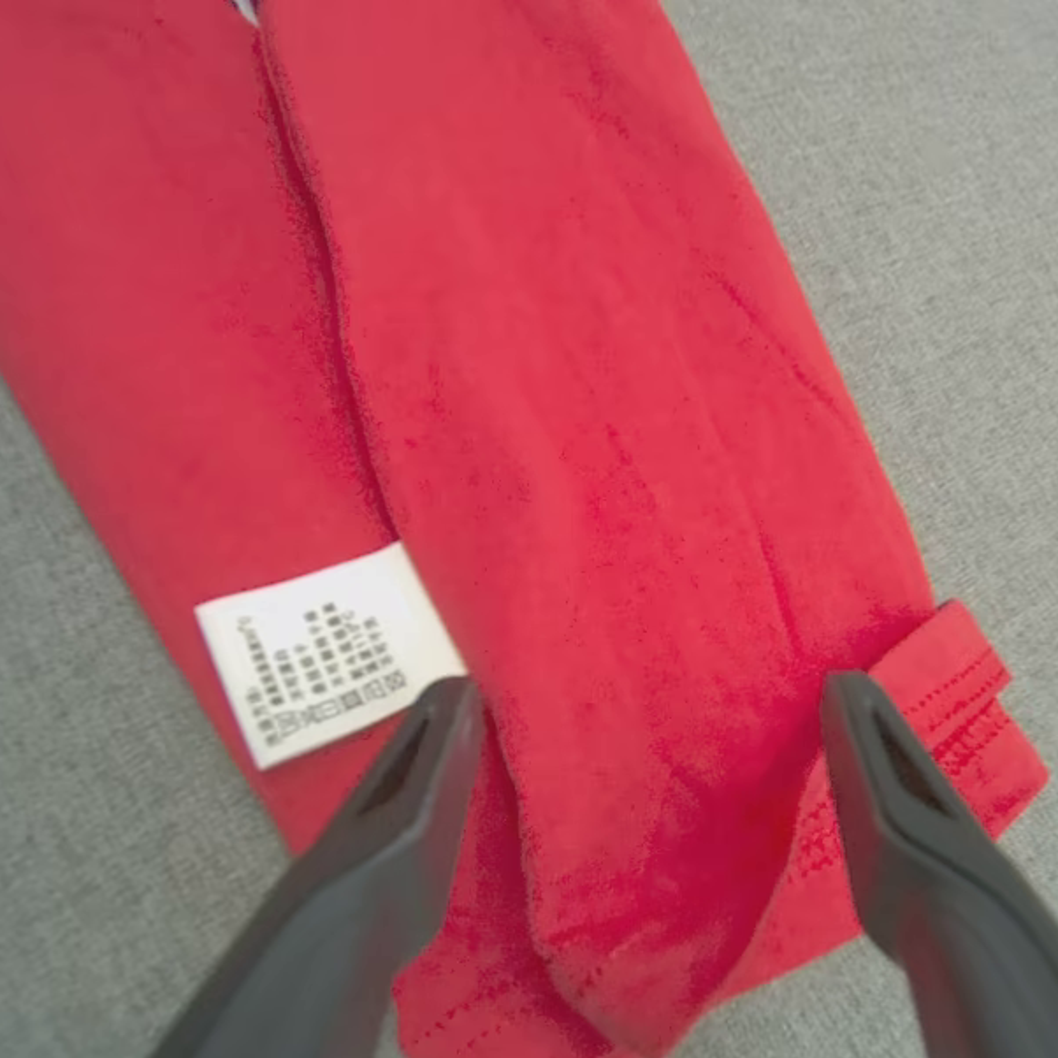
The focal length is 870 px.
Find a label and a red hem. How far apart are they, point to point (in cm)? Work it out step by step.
Label: at (331, 656), depth ≈ 12.6 cm
Red hem: at (818, 904), depth ≈ 13.7 cm
Offset across the image ≈ 8.4 cm
Depth offset = 13.7 − 12.6 = 1.1 cm
Total distance = √(offset across the image² + depth offset²) = √(8.4² + 1.1²) = 8.5 cm
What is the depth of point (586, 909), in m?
0.118
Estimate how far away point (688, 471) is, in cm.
15.0
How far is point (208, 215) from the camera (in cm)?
14.7
